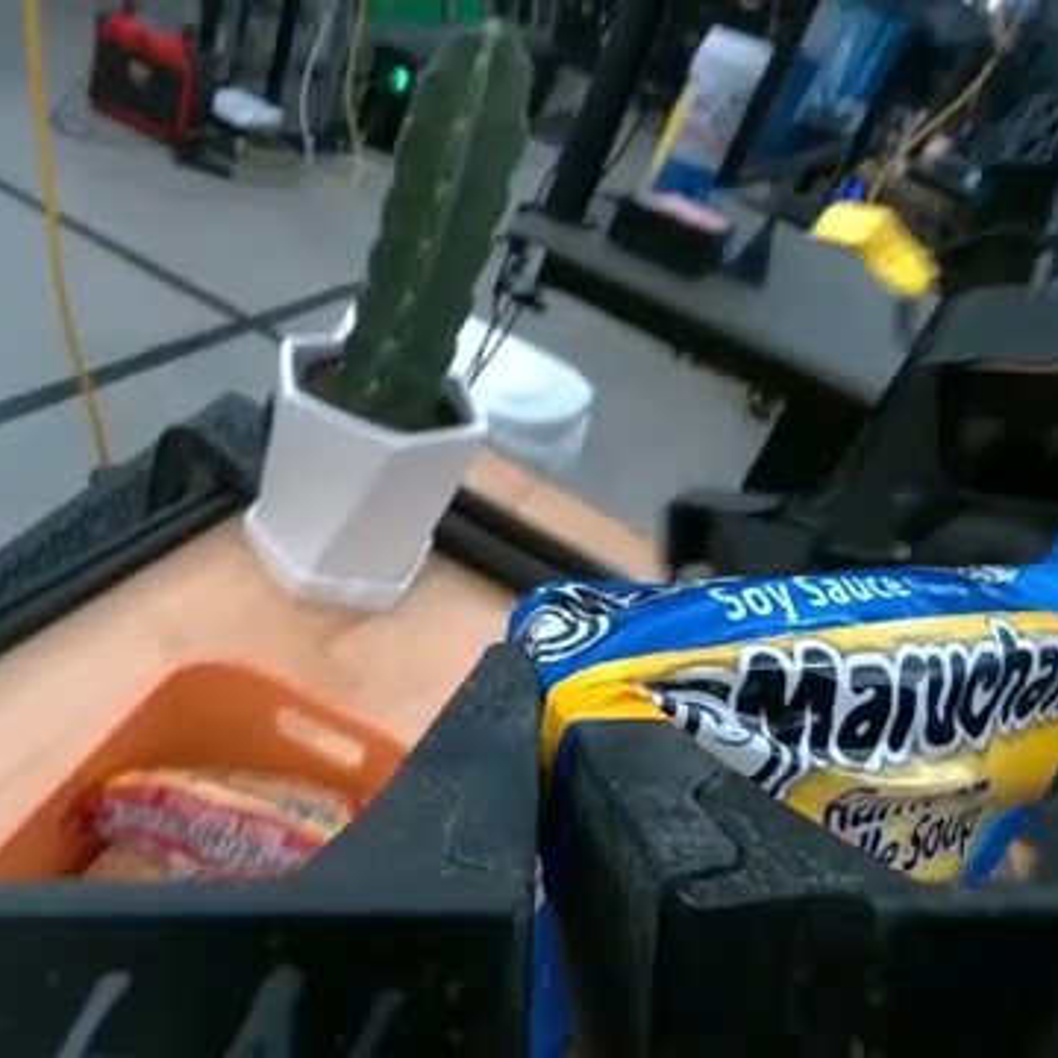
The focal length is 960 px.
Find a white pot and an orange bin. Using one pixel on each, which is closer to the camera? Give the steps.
White pot: at (360, 483), depth ≈ 57.2 cm
Orange bin: at (227, 721), depth ≈ 45.5 cm
Comparison: 45.5 < 57.2
Answer: orange bin
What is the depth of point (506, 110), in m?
0.52
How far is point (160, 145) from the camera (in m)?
4.09
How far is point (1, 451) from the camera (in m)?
2.05
